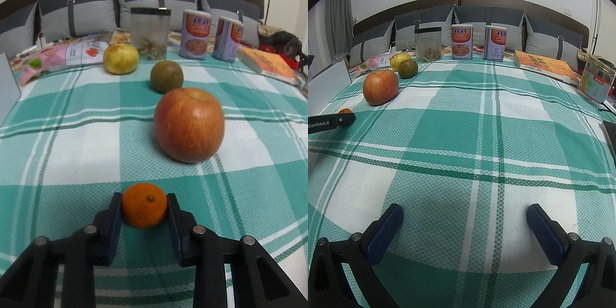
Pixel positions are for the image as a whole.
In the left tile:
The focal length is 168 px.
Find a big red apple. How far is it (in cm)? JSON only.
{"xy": [189, 125], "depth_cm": 12.1}
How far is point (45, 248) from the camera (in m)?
0.060
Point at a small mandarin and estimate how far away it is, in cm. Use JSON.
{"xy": [144, 206], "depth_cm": 10.6}
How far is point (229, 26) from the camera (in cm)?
27.1
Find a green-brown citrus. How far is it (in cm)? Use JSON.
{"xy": [166, 77], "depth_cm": 20.5}
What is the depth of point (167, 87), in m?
0.214
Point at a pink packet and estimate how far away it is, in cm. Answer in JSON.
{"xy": [51, 59], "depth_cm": 27.1}
